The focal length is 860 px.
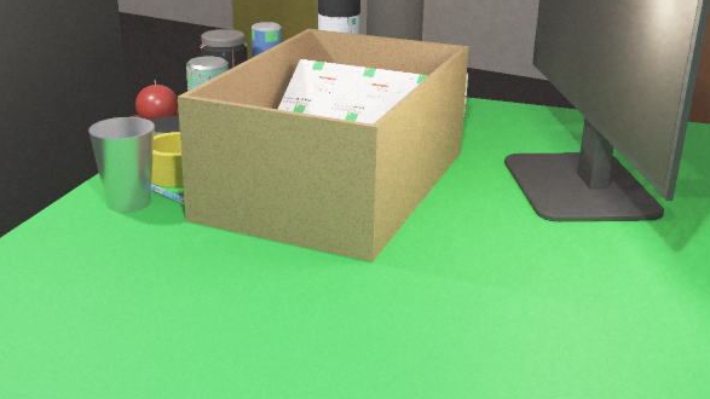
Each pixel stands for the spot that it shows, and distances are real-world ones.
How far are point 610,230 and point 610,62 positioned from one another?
0.213 metres

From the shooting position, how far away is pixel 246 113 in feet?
3.310

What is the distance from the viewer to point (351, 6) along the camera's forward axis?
151.6 centimetres

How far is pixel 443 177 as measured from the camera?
1.262 metres

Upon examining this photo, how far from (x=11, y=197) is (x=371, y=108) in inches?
28.80

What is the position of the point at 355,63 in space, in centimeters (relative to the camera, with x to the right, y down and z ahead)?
(0.0, -21.3, 134.2)

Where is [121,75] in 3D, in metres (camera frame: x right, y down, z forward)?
(-0.501, -0.266, 1.816)

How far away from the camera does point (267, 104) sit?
1.253m

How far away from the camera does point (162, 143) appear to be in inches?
49.48

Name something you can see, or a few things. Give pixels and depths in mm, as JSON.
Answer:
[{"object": "monitor", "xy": [622, 38], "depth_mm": 1060}, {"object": "cup", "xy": [125, 161], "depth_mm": 1092}]

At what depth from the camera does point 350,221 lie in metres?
1.012

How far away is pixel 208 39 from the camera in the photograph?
1.423 meters

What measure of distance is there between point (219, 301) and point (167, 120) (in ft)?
1.652

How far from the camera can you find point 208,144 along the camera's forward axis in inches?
41.23

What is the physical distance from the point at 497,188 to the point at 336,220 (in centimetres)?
31.1
